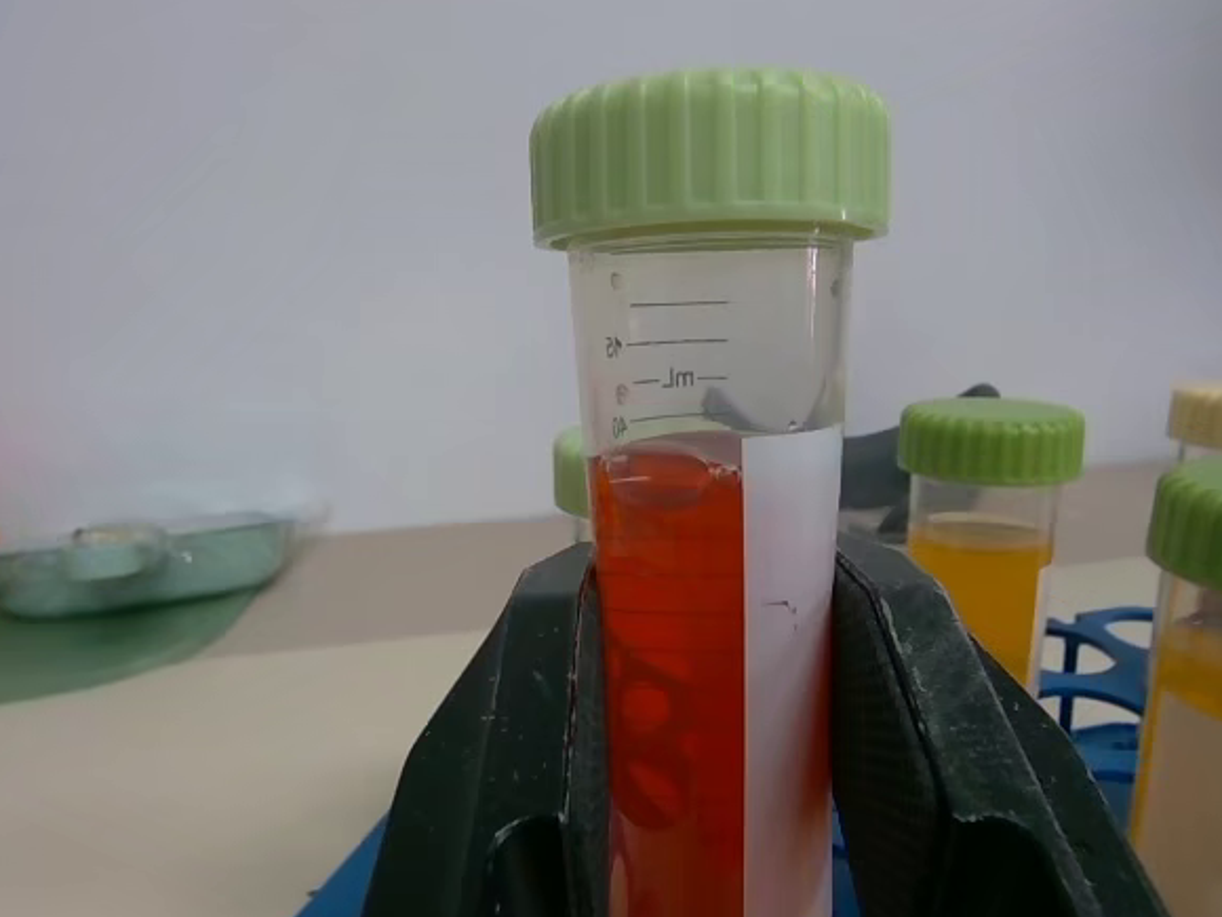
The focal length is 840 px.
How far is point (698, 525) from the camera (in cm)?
7.7
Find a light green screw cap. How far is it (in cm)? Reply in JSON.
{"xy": [683, 150], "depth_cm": 6.8}
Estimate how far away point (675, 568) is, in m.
0.078
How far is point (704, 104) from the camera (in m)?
0.067
